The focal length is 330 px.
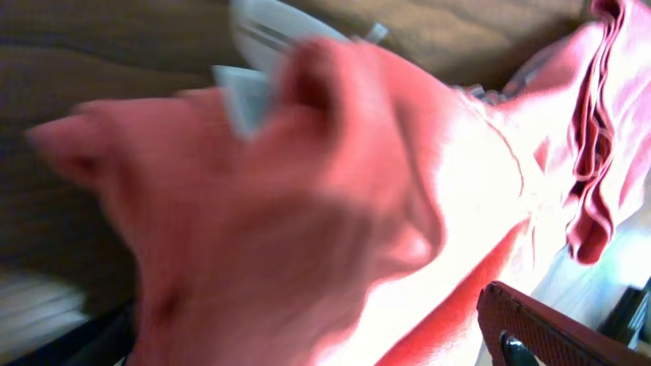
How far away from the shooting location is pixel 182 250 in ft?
0.267

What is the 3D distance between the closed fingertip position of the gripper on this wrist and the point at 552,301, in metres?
0.318

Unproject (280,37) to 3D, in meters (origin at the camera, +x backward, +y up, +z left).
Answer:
(-0.105, 0.047, 0.015)

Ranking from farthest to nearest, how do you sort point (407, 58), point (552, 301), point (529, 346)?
point (552, 301), point (407, 58), point (529, 346)

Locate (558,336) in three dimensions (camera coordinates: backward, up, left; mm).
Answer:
(-65, -30, -46)

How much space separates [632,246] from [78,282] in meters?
0.678

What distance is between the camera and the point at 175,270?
8.2cm

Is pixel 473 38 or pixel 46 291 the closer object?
pixel 46 291

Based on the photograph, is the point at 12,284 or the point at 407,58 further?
the point at 407,58

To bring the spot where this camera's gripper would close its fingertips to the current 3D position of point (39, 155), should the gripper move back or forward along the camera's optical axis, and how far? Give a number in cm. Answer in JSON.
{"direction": "back", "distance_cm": 1.8}

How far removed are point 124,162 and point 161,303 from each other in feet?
0.118

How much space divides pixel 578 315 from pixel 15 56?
1.652ft

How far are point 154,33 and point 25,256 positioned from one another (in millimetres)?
64

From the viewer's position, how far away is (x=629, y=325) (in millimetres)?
452

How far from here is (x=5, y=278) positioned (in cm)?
7.7

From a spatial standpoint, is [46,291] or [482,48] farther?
[482,48]

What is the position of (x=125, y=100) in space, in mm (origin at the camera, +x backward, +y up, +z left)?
(-86, 22, 53)

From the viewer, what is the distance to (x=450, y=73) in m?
0.168

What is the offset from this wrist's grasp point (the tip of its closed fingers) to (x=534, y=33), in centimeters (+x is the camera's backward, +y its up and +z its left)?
(-12.1, 13.3, -13.7)

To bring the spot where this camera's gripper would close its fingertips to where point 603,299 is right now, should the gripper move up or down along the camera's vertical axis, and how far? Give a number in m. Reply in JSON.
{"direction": "down", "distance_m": 0.122}

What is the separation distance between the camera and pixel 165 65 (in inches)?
3.55

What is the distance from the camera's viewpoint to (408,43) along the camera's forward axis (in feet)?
0.478

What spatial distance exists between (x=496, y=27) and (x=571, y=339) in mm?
181

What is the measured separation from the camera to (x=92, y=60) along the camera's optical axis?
3.16 inches

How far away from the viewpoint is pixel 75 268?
8.5cm

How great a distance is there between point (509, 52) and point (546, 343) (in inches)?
7.31

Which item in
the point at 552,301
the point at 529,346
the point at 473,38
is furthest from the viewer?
the point at 552,301
